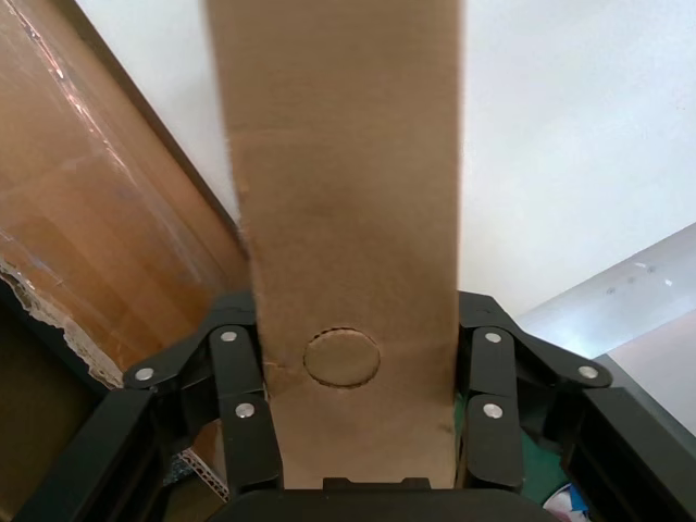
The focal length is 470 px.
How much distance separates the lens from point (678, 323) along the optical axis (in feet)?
3.879

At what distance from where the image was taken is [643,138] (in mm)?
363

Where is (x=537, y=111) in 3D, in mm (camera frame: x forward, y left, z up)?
(343, -132, 105)

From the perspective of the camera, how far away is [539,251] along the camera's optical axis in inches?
15.39

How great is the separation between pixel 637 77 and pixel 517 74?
0.087m

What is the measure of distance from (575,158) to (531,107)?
5.5 cm

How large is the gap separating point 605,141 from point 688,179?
80mm

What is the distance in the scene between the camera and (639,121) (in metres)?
0.357

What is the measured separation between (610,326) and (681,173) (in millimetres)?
906

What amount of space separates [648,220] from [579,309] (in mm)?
812

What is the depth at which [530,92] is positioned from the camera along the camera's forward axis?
33.8 centimetres

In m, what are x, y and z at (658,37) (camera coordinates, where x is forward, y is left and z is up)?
(0.334, -0.208, 0.150)

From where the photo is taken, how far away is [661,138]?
14.37 inches

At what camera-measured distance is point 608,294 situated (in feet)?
3.712

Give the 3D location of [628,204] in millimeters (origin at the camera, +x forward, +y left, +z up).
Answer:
(383, -216, 43)

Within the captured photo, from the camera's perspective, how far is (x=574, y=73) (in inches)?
13.23

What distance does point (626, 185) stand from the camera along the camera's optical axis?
376 millimetres

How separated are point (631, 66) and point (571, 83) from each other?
4.2cm
